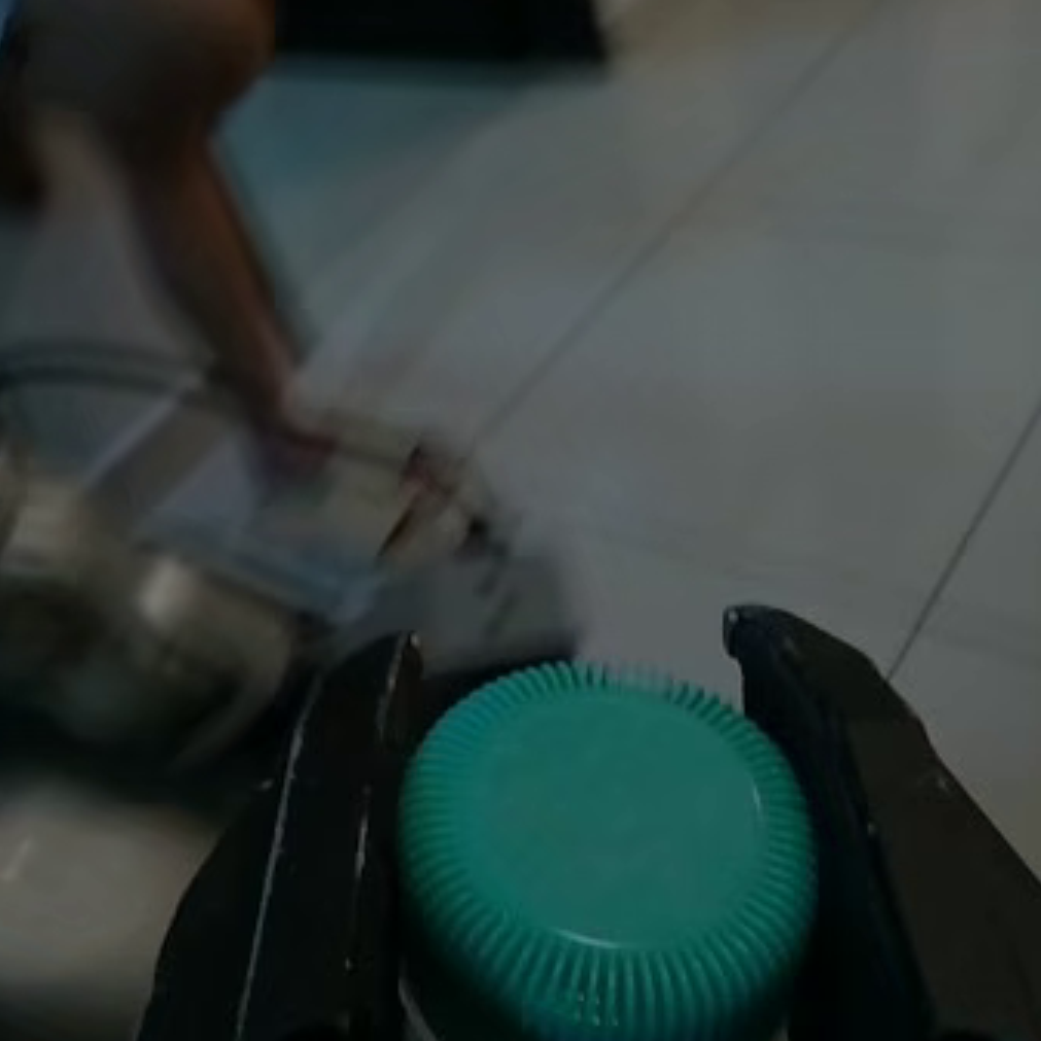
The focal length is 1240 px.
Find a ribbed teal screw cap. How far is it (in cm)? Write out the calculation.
Location: (606, 844)
Edges: (406, 895), (813, 895)
Size in pixels = 813 − 406 = 407 px
Real size ≈ 2.5 cm
Depth = focal length × real size ÷ size in pixels = 1240 × 2.5 ÷ 407 = 7.6 cm
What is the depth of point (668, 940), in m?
0.07
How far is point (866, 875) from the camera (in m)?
0.07
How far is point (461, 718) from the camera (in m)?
0.09
